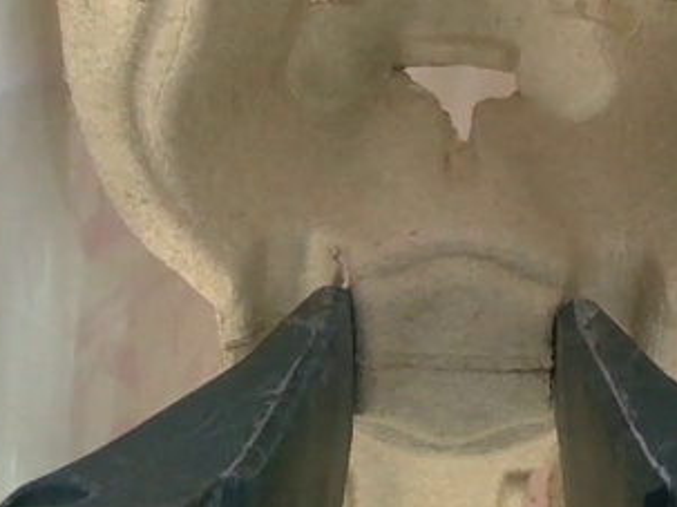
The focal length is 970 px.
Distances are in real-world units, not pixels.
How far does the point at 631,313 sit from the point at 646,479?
0.197 ft

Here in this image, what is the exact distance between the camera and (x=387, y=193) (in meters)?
0.142

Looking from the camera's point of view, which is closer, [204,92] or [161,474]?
[161,474]

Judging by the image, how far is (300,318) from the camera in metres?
0.135

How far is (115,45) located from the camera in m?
0.127

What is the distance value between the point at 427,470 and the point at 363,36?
0.228 ft

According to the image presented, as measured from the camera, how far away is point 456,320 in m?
0.140

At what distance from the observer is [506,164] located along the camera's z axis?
14.3cm

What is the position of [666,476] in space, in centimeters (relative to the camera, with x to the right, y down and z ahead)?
(2.7, 1.8, 7.7)

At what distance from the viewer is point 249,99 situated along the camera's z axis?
0.456 ft

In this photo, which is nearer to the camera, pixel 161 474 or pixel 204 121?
pixel 161 474

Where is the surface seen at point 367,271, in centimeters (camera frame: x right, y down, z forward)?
(0.5, 0.2, 13.8)

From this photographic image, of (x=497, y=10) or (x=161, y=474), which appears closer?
(x=161, y=474)

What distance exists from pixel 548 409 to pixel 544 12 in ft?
0.196

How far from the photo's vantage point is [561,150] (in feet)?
0.462

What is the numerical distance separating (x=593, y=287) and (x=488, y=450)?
0.031 metres

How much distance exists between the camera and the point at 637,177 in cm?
13.5

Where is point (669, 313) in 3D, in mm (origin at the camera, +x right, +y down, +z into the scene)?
(47, 9, 132)

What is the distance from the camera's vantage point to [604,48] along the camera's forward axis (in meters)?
0.138

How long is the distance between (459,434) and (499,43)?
5.9 cm

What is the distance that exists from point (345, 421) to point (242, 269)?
0.026 metres
